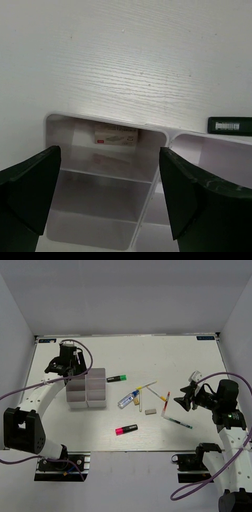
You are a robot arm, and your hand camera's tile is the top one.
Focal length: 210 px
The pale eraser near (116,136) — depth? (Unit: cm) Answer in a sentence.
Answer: The camera is separated from the pale eraser near (116,136) by 27.2 centimeters.
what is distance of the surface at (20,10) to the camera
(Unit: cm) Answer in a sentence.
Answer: In camera coordinates, the surface at (20,10) has a depth of 26.8 centimeters.
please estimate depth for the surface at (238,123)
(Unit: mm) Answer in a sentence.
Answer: The camera is separated from the surface at (238,123) by 289 millimeters.
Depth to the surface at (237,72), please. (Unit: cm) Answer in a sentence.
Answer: The surface at (237,72) sits 29.9 centimeters from the camera.
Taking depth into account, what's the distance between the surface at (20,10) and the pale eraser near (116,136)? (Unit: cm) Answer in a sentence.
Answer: The vector from the surface at (20,10) to the pale eraser near (116,136) has a length of 21.2 centimeters.
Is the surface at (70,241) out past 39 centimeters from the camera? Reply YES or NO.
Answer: NO.
